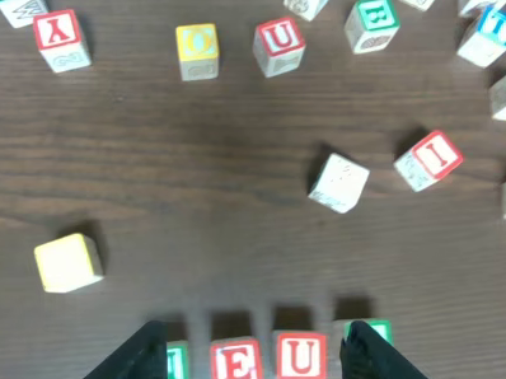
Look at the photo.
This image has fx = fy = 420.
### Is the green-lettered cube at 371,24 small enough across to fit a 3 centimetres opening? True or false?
false

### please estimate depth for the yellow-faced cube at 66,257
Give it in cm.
roughly 26.3 centimetres

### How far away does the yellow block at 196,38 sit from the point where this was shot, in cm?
roughly 30.5 centimetres

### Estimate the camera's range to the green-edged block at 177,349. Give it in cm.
roughly 25.7 centimetres

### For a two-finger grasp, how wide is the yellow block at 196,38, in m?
roughly 0.029 metres

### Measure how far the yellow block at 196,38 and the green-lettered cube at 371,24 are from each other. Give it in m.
roughly 0.140 metres

